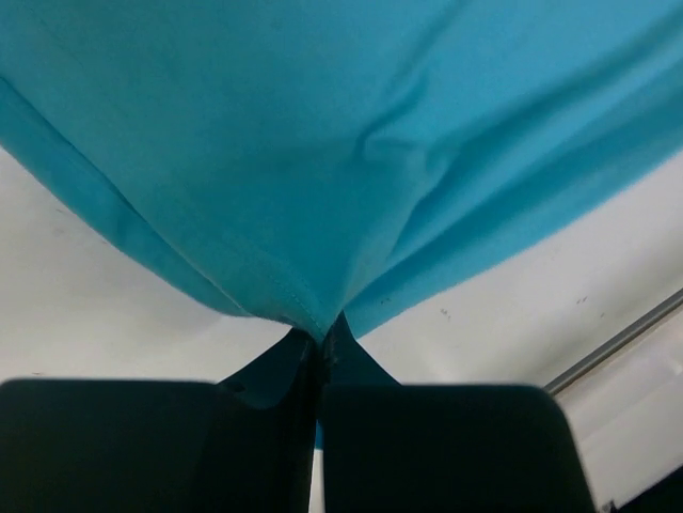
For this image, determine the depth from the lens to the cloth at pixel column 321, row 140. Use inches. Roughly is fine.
Roughly 6 inches.

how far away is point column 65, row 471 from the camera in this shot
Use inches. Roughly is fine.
Roughly 1 inch.

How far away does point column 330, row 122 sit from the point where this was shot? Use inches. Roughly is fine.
Roughly 6 inches.

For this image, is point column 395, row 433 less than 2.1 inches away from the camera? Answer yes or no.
Yes.

